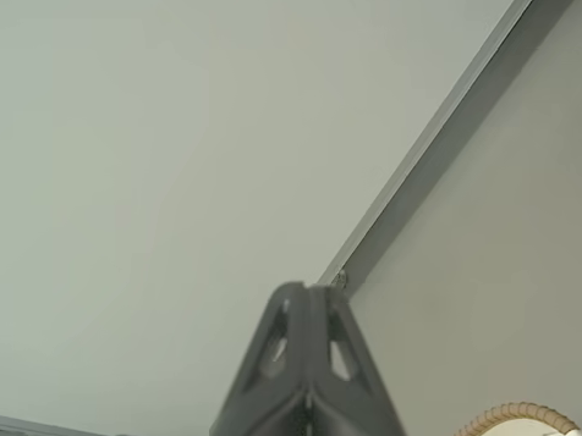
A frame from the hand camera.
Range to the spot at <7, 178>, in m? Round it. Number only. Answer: 0.69
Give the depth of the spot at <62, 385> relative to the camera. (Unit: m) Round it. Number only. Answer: 0.88
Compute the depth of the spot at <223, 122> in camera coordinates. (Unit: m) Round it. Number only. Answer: 0.70
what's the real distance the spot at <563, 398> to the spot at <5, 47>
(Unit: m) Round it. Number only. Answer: 0.64
